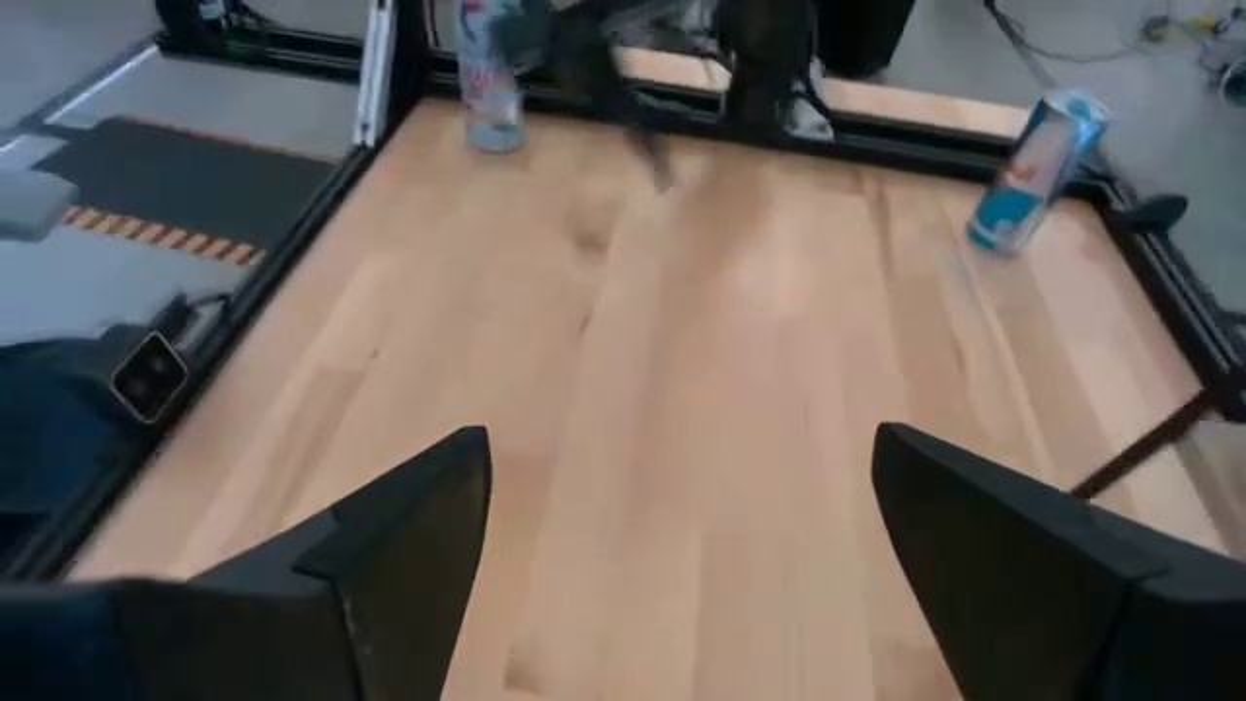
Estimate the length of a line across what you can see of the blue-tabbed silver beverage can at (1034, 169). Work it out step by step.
True size ≈ 4.8 cm
Edges: (1013, 155), (1061, 189)
Apparent size = √((1061 - 1013)² + (189 - 155)²) = 59 px
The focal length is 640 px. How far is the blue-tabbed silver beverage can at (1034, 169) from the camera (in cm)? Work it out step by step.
Distance from the camera = focal length × true size / apparent size = 640 × 4.8 / 59 = 52.1 cm
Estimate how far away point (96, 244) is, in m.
1.511
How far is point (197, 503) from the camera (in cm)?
35.5
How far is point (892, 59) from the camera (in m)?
2.855
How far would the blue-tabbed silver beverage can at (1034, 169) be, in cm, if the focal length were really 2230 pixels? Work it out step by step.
Distance from the camera = focal length × true size / apparent size = 2230 × 4.8 / 59 = 181.4 cm
